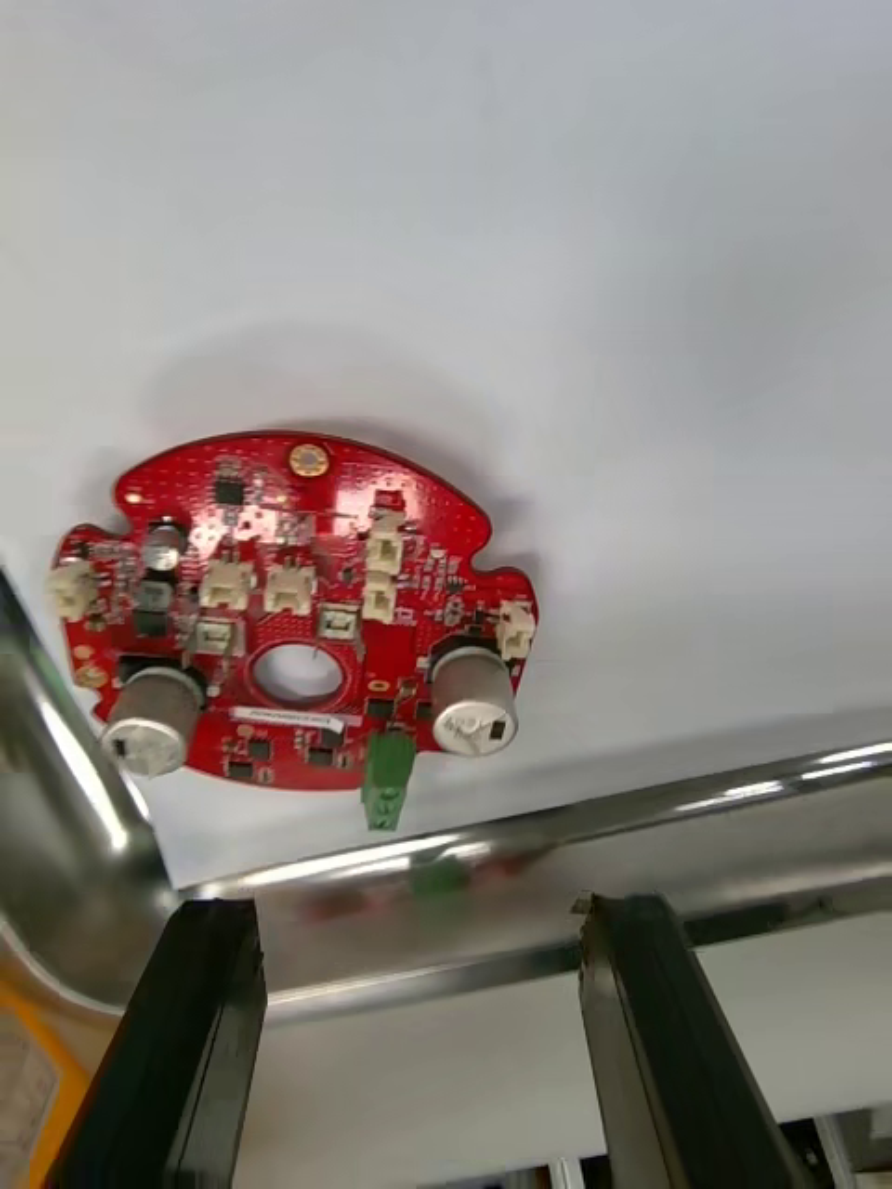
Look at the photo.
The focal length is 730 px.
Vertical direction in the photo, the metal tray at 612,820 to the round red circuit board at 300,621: up.
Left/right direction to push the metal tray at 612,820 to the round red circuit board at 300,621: left.
